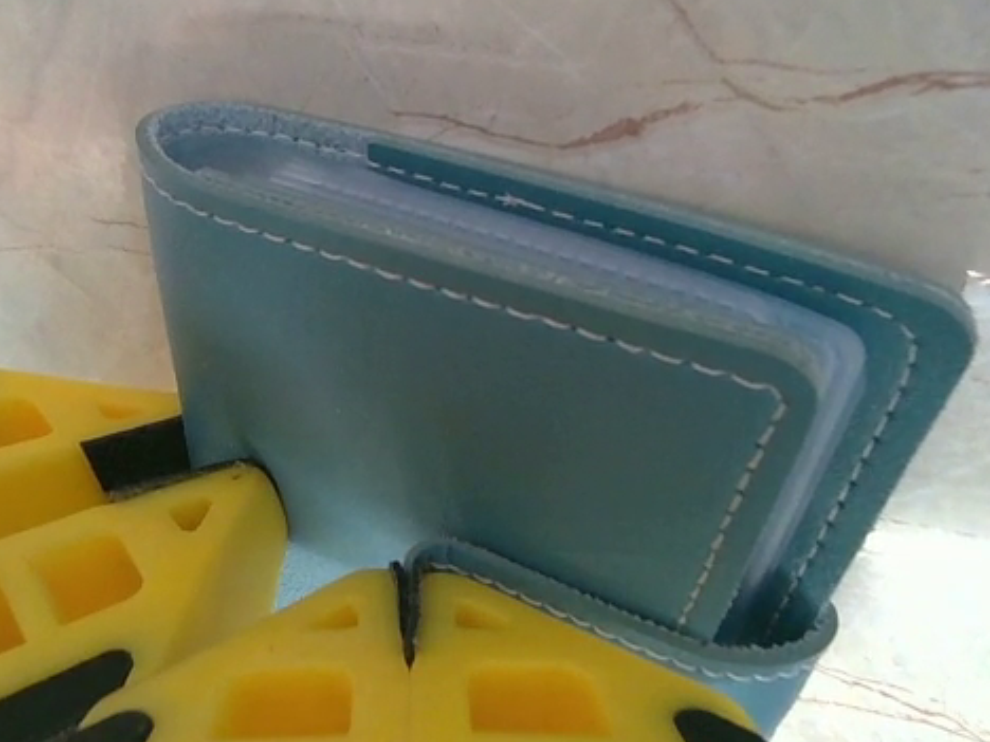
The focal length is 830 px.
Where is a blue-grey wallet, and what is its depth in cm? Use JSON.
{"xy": [644, 415], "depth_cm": 7.2}
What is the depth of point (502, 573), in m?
0.090
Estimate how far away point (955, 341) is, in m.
0.069
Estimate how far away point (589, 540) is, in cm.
8.3
